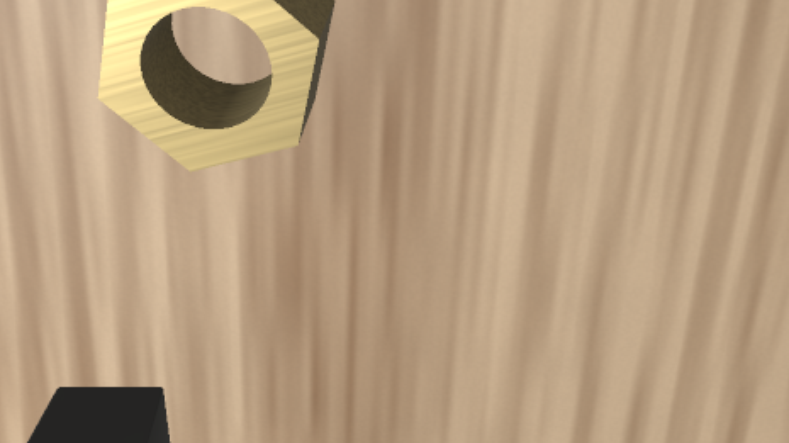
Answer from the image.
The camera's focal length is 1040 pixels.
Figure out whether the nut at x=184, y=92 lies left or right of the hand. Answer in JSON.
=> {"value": "left"}
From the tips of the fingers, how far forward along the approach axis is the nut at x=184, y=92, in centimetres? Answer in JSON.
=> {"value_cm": 7.7}
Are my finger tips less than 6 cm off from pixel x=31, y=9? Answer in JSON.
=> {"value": false}
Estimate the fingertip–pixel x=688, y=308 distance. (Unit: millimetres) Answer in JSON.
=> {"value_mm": 100}
